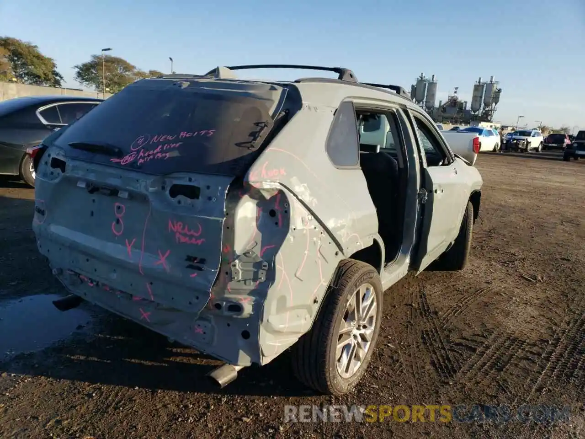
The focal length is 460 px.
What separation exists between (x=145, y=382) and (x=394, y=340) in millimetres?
1926

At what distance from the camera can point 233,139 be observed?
2.45m

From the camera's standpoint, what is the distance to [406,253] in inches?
150

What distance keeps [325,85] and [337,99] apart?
0.12 meters

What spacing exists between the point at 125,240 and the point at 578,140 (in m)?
32.8

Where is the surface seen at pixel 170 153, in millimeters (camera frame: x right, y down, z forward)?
(-654, -351, 2465)

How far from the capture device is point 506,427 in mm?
2768

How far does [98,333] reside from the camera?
11.3ft

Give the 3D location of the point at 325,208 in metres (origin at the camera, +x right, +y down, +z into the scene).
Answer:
(0.18, -0.06, 2.51)

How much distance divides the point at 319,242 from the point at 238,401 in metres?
1.13

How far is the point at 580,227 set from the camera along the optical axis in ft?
27.5

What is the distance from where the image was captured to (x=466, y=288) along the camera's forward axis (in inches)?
196

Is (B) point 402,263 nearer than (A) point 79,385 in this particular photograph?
No

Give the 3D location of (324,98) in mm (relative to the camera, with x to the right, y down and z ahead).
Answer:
(198, -746, 2832)

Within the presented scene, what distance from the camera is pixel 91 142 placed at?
2.76 meters

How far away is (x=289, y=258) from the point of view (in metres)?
2.29

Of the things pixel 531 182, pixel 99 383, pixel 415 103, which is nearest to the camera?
pixel 99 383

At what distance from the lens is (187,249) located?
7.53 feet

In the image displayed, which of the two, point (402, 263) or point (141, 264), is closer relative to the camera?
point (141, 264)

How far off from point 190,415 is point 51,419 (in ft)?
2.46

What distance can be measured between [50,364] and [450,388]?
2.67 meters

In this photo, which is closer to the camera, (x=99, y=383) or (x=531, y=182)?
(x=99, y=383)

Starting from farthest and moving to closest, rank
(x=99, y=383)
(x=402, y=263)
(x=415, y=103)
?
(x=415, y=103) → (x=402, y=263) → (x=99, y=383)
